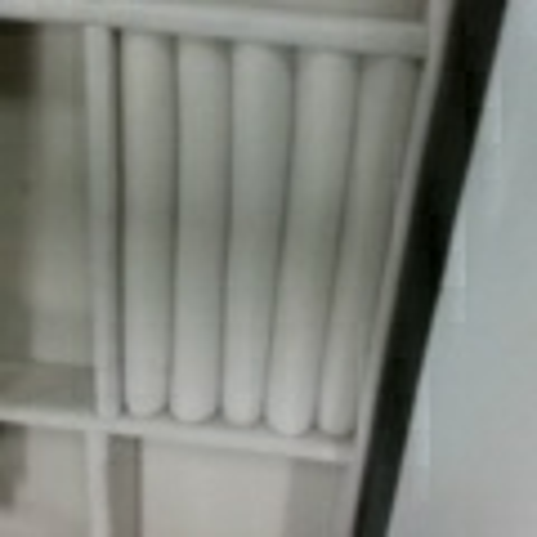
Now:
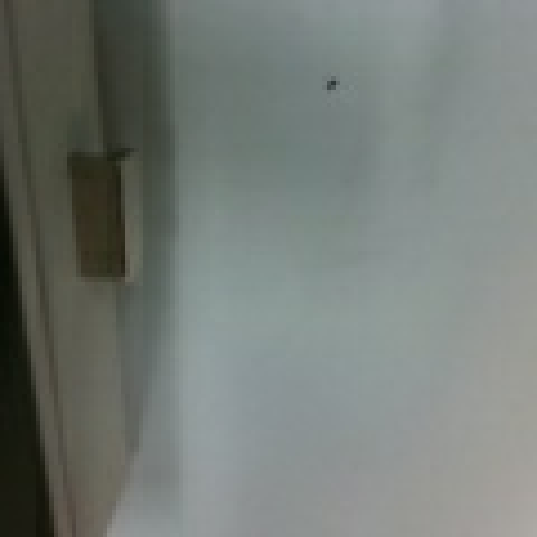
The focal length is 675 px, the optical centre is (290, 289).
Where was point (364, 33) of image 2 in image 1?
out of view
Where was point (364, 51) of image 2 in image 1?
out of view
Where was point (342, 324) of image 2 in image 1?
out of view
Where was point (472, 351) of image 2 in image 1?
out of view
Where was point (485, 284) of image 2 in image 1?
out of view
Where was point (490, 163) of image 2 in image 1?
out of view
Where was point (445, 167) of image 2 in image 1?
out of view
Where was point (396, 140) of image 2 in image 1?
out of view
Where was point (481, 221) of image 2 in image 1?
out of view
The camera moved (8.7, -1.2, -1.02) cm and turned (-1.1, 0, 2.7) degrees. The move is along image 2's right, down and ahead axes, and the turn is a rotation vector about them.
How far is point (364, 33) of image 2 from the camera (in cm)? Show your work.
In image 1: out of view, so can't triangulate
Depth ≈ 20.0 cm
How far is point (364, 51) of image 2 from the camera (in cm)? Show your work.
In image 1: out of view, so can't triangulate
Depth ≈ 20.2 cm
